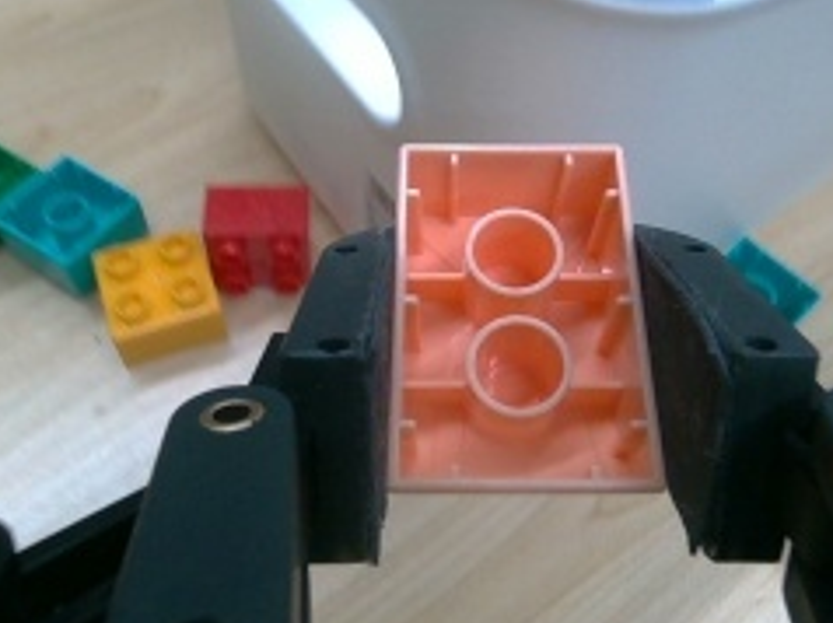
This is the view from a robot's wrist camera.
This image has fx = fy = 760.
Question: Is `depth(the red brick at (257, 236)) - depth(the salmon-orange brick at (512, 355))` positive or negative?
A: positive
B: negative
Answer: A

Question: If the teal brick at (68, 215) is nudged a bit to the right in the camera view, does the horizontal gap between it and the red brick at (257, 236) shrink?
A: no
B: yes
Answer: B

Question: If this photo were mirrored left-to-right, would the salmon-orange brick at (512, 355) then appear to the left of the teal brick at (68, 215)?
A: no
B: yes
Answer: B

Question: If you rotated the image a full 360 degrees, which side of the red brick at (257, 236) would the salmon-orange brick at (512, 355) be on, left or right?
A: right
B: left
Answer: A

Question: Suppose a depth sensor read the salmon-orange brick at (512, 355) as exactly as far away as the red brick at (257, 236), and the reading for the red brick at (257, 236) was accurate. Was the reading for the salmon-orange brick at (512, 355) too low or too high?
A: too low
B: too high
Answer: B

